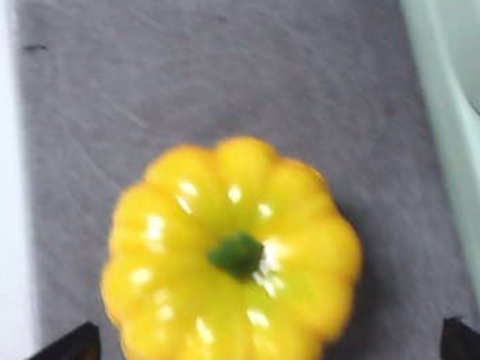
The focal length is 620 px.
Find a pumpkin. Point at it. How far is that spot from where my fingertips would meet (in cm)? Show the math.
Where the fingertips would meet: at (275, 341), depth ≈ 12.3 cm
Pumpkin: at (233, 264), depth ≈ 17.1 cm
Ahead = object depth - fingertip depth = 17.1 - 12.3 = 4.8 cm
Right of the fingertips ≈ -1.1 cm
Down from the fingertips ≈ -1.0 cm
Straight-line distance = √(ahead² + right² + down²) = √(4.8² + (-1.1)² + (-1.0)²) = 5.0 cm
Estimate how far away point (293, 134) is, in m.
0.247
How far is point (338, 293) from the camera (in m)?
0.173
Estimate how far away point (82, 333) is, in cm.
11.5
